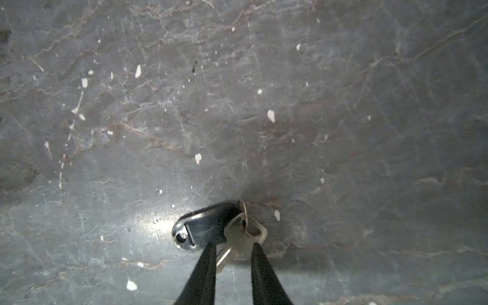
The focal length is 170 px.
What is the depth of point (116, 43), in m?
0.105
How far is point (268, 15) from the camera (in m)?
0.096
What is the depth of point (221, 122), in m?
0.103
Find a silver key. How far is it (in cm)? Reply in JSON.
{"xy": [239, 243], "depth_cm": 10.6}
